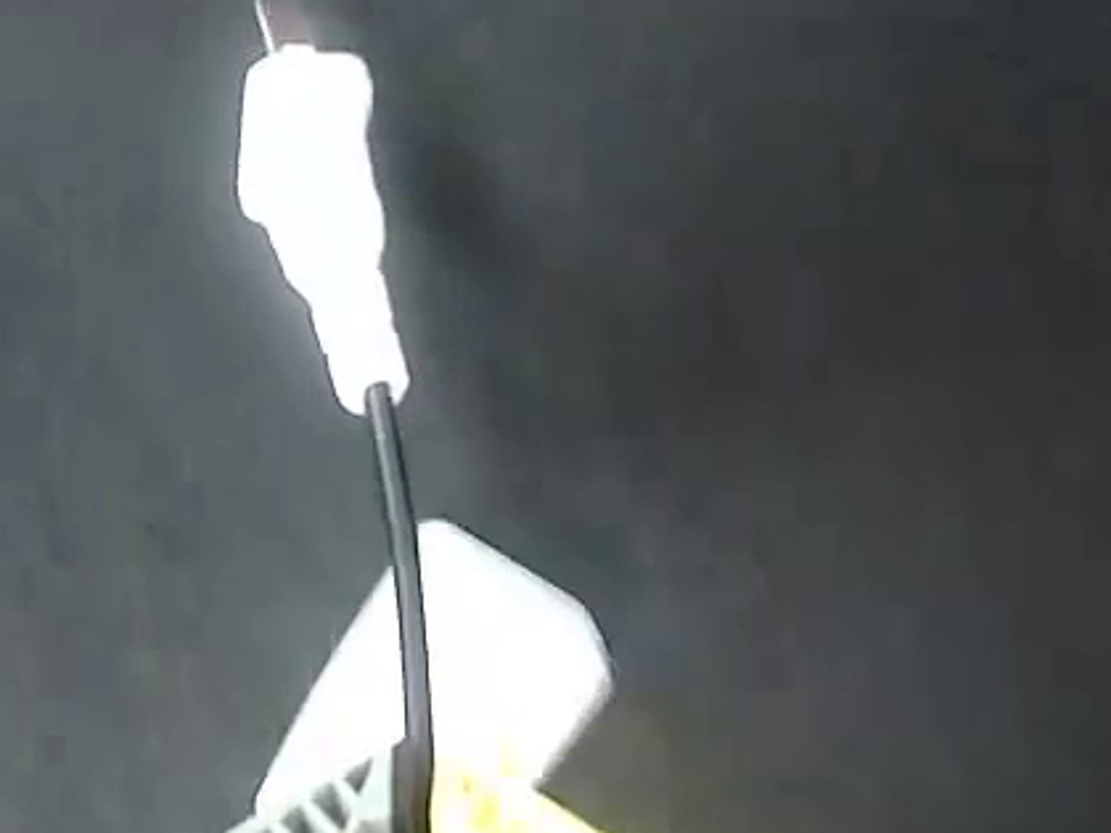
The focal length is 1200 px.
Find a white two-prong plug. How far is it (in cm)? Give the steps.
Position in the image: (316, 170)
Endpoints: (247, 217), (381, 200)
Apparent size = sqrt((381 - 247)**2 + (217 - 200)**2) = 135 px
True size ~ 1.6 cm
Distance from the camera = focal length * true size / apparent size = 1200 * 1.6 / 135 = 14.2 cm
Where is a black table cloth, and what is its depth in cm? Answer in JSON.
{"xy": [977, 374], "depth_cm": 17.1}
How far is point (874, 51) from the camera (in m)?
0.160
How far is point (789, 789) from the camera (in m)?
0.189
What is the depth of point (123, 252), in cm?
17.2
